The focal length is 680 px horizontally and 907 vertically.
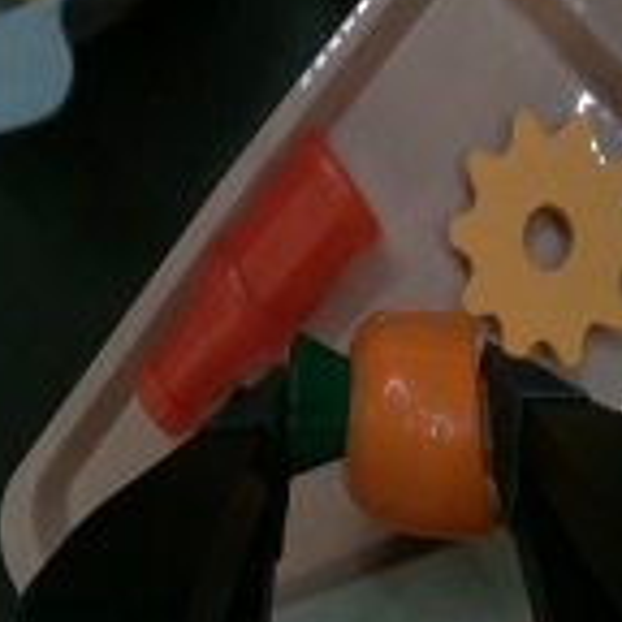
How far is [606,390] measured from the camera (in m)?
0.183

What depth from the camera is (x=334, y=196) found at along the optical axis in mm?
175

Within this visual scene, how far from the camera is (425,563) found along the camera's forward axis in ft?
0.635

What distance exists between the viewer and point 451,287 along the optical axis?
0.191 meters

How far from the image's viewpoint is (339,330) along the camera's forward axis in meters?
0.197
